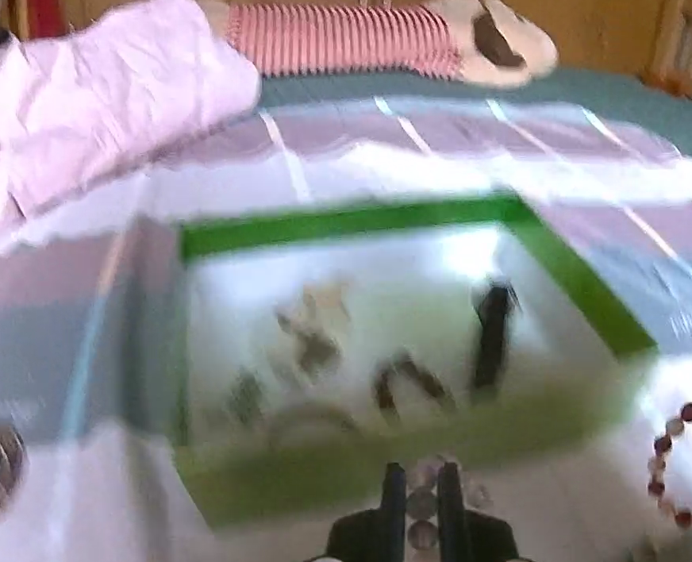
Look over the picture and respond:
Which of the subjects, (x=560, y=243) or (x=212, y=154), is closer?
(x=560, y=243)

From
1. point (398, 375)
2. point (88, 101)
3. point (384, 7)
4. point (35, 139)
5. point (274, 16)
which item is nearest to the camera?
point (398, 375)

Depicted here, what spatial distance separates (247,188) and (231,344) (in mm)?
255

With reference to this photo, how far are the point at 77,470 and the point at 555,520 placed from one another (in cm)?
29.5

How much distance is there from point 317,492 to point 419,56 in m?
1.035

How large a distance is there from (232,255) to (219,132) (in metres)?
0.414

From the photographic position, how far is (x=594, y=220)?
0.515 metres

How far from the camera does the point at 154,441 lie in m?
0.280

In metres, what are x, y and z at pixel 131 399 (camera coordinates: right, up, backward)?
(-0.148, -0.074, -0.302)

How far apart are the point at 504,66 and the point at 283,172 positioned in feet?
2.258

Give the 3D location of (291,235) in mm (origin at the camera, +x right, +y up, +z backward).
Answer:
(-42, 35, -374)

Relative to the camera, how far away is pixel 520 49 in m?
1.013

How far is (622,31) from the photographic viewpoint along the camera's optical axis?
1.342 metres

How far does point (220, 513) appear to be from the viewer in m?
0.223

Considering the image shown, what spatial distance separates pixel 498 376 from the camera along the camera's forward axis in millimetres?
301

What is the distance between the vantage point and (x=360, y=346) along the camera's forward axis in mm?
346

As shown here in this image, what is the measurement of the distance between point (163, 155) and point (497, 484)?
60.6 cm

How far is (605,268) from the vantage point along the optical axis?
433 millimetres

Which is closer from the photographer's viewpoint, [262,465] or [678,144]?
[262,465]

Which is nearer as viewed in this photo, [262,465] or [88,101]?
[262,465]

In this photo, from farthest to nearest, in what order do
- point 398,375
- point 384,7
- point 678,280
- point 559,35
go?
1. point 559,35
2. point 384,7
3. point 678,280
4. point 398,375

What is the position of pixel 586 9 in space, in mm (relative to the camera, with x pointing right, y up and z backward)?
(730, 926, -1276)

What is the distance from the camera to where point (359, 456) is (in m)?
0.218
